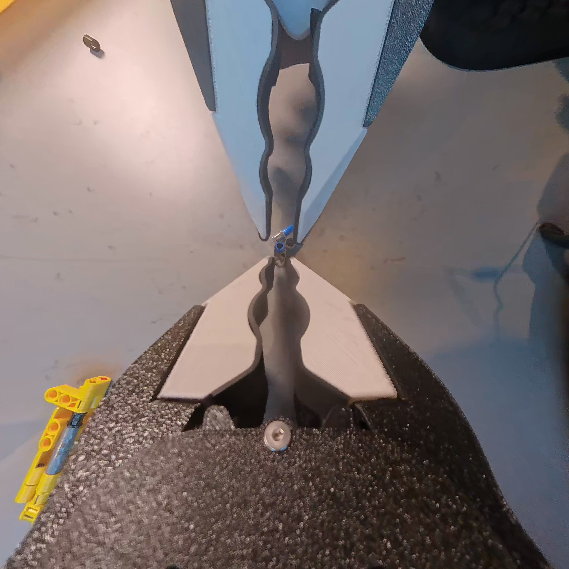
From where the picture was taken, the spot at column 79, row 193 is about 16.8 cm away.
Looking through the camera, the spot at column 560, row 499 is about 13.8 cm away.
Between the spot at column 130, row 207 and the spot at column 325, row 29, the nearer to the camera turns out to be the spot at column 325, row 29.
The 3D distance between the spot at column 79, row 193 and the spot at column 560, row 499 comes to 35.9 cm.
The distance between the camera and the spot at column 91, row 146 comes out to 17.4 cm.
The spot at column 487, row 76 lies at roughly 18.8 cm from the camera.
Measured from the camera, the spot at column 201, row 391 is 6.5 cm away.
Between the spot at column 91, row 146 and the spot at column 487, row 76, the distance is 30.7 cm.
